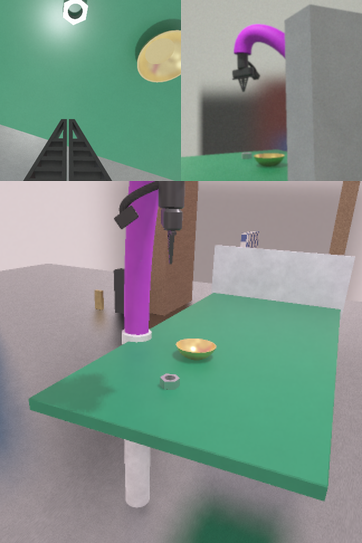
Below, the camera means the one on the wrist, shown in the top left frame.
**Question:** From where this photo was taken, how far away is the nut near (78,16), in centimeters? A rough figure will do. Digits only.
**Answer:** 31

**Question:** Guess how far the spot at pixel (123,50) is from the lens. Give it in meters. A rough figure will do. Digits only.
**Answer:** 0.38

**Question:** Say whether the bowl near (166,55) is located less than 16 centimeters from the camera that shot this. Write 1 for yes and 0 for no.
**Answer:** 0

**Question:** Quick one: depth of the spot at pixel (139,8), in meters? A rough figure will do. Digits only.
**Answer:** 0.34

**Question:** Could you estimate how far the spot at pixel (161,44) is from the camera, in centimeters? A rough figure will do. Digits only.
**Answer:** 38

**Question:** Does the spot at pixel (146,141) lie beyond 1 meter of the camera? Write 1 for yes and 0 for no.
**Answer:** 0

